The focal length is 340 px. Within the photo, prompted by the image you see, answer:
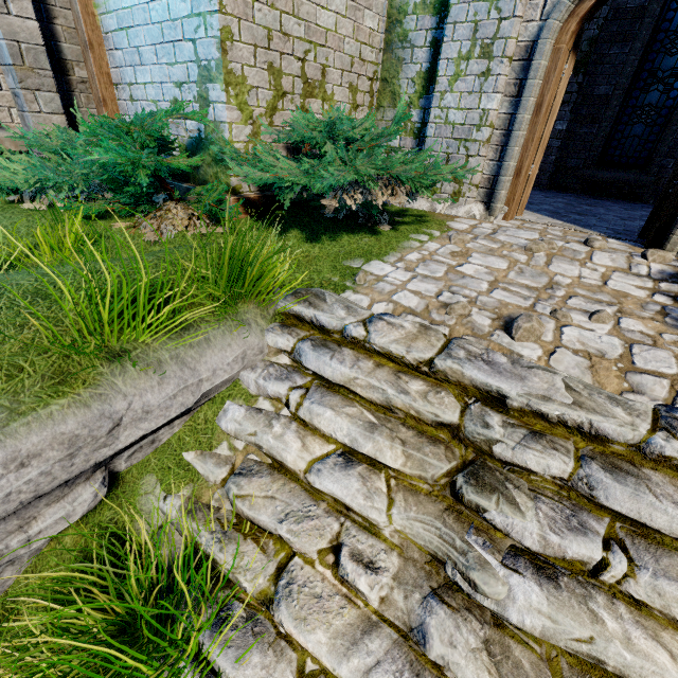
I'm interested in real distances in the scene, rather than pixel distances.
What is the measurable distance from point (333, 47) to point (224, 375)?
4823 mm

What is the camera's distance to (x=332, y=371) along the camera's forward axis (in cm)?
267

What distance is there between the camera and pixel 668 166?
7625 mm

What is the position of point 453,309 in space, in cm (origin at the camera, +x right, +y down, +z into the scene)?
(101, -26, 297)

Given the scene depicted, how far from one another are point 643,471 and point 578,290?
198 cm

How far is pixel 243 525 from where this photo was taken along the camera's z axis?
2348mm

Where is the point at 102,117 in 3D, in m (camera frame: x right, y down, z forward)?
(-2.61, -2.45, 3.74)

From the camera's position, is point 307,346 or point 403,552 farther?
point 307,346

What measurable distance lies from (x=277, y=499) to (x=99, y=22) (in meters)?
6.70

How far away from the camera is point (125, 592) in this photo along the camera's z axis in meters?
1.96

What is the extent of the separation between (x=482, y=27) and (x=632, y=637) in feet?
19.9

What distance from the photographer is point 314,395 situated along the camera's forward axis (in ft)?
8.79

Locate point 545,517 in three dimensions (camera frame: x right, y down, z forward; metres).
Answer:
(1.17, 1.01, 1.92)

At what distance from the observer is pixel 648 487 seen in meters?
1.89

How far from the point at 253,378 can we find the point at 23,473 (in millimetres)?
1439

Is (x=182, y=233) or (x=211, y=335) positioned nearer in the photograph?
(x=211, y=335)

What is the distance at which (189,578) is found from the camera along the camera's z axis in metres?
2.21

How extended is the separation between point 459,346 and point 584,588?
1572 millimetres

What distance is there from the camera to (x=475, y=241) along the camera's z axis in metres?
4.33

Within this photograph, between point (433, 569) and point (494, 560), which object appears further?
point (433, 569)

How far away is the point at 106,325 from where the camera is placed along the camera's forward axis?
205 cm

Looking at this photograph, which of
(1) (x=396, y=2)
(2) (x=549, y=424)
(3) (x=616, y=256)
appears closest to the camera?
(2) (x=549, y=424)

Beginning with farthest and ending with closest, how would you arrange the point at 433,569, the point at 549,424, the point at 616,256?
the point at 616,256, the point at 549,424, the point at 433,569
